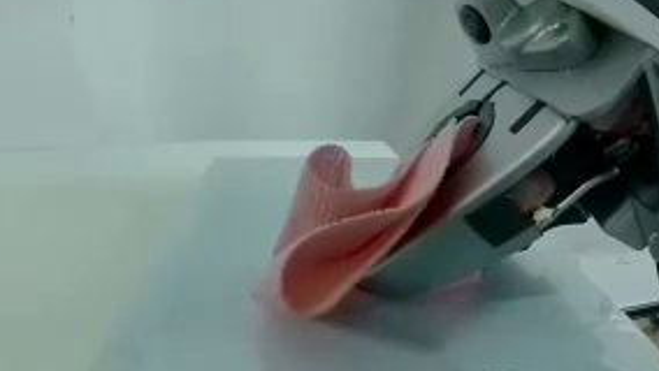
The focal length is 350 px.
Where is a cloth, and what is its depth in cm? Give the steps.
Position in the image: (360, 239)
Endpoints: (316, 150), (403, 237)
Size in the image = √((403 − 316)² + (237 − 150)²) = 123 px
Real size ≈ 4.4 cm
Distance = focal length × real size / size in the image = 350 × 4.4 / 123 = 12.5 cm
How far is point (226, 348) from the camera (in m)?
0.114
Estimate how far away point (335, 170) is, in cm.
12.7
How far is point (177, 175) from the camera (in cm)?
41.6
